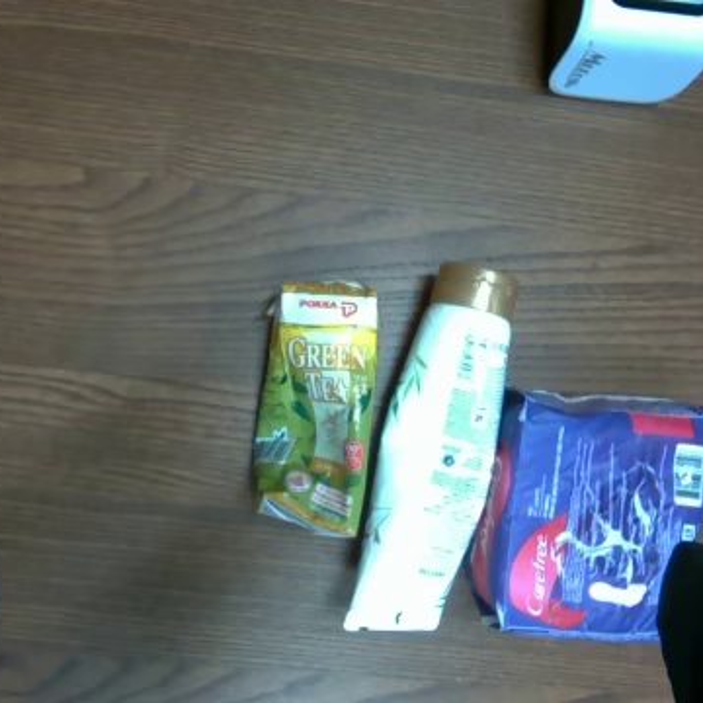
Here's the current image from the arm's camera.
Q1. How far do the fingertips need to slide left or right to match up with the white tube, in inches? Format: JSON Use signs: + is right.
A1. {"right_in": 2.7}

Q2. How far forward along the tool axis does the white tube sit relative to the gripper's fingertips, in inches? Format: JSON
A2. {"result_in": 8.9}

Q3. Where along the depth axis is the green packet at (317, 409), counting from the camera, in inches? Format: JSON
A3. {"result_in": 13.4}

